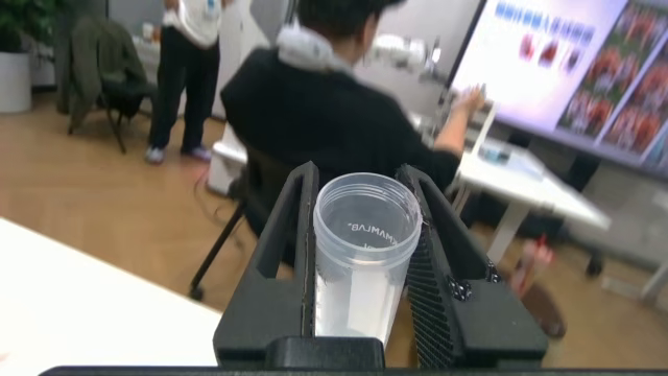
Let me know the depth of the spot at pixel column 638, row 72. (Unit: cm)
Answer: Somewhere near 224.7 centimetres.
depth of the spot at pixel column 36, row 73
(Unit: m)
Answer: It's roughly 2.673 metres from the lens.
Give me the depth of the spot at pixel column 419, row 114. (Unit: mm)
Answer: I'd say 2832 millimetres.
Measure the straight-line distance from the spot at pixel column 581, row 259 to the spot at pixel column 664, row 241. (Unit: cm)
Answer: Around 76.5 centimetres, point to point.
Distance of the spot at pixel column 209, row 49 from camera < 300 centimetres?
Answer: yep
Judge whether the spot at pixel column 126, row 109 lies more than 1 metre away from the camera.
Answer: yep
